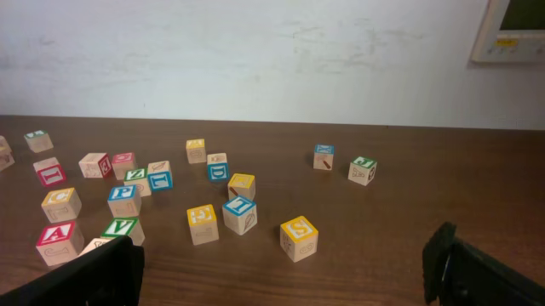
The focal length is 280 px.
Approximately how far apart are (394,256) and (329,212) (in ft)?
0.315

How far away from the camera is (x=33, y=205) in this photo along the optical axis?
38.8 centimetres

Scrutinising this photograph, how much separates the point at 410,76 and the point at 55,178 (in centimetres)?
67.8

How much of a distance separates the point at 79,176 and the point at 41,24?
0.377m

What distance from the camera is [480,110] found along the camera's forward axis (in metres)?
0.598

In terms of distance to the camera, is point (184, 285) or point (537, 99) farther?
point (537, 99)

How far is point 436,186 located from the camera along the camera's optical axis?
42.2 centimetres

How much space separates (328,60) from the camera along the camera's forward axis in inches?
22.52

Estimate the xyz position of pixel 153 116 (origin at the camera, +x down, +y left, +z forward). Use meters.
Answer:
(-0.087, 0.280, 0.664)

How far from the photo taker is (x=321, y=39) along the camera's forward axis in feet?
1.814

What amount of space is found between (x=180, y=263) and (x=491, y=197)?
17.18 inches

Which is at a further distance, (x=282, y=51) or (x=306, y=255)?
(x=282, y=51)

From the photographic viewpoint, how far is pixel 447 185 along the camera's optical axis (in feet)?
1.392

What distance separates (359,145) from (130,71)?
1.710 ft

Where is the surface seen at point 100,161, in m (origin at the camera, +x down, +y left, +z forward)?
(0.014, 0.270, 0.436)

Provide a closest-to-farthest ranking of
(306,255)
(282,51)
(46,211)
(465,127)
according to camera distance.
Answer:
(306,255) → (46,211) → (282,51) → (465,127)

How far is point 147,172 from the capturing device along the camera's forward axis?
0.403m

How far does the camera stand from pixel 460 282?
0.076 meters

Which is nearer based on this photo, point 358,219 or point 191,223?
point 191,223

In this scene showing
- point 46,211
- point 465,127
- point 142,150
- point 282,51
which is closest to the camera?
point 46,211

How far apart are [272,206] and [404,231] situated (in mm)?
172

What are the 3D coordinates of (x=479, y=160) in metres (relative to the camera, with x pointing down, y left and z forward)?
(0.015, -0.377, 0.491)

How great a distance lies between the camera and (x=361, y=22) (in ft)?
1.746
